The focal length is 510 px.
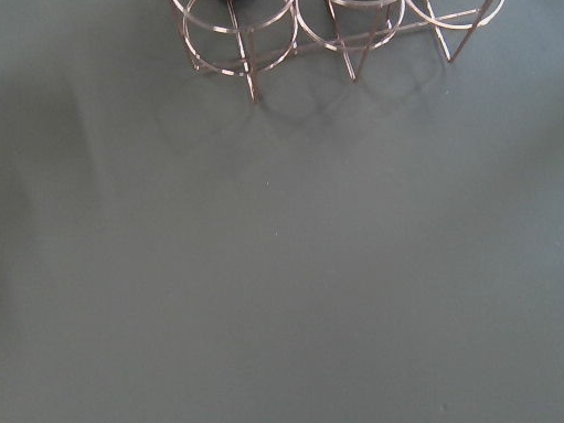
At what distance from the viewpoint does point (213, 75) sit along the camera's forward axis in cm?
45.8

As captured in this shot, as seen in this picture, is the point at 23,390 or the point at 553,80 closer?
the point at 23,390

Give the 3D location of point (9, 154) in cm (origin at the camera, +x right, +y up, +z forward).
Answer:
(-22.9, 4.8, 44.3)

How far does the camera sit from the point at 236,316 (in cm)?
41.0

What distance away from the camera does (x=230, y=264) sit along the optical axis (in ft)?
1.375

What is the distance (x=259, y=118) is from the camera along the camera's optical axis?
1.469ft

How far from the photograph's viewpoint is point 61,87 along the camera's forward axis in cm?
45.7

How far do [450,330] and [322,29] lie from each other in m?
0.286

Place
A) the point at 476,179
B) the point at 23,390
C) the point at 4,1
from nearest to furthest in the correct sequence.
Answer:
the point at 23,390 → the point at 476,179 → the point at 4,1

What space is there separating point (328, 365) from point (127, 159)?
23.7 centimetres

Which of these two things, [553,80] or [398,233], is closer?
[398,233]

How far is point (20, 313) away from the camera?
16.20 inches

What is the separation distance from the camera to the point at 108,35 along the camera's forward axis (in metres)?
0.468

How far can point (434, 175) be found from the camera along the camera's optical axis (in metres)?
0.435

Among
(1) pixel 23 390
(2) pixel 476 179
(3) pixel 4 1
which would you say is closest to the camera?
(1) pixel 23 390

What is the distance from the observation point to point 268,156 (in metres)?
0.440

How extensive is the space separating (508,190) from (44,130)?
399 mm

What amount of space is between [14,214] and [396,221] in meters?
0.314

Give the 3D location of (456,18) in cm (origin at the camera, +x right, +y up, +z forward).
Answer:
(16.2, 17.9, 46.9)

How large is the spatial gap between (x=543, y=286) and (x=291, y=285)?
207mm

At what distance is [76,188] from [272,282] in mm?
180

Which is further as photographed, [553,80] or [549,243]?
[553,80]

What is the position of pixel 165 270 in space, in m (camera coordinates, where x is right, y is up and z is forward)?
(-0.094, -0.047, 0.419)
